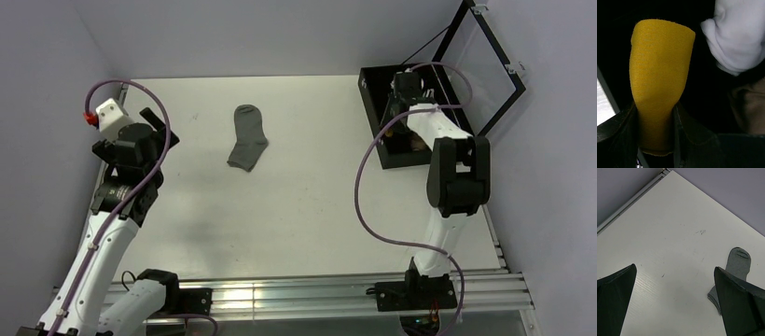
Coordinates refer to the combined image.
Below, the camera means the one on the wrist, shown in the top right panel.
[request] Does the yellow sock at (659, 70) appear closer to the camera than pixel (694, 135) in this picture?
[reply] No
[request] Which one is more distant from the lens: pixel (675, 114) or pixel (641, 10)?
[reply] I think pixel (641, 10).
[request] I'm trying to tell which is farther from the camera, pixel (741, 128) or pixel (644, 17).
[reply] Pixel (741, 128).
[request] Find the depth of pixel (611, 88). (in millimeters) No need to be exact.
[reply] Close to 136mm.
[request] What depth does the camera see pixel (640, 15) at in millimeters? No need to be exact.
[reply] It's 147mm away.
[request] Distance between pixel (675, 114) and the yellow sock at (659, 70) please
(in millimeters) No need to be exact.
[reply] About 28mm.
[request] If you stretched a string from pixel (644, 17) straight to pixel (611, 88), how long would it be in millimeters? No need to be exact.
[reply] approx 64mm
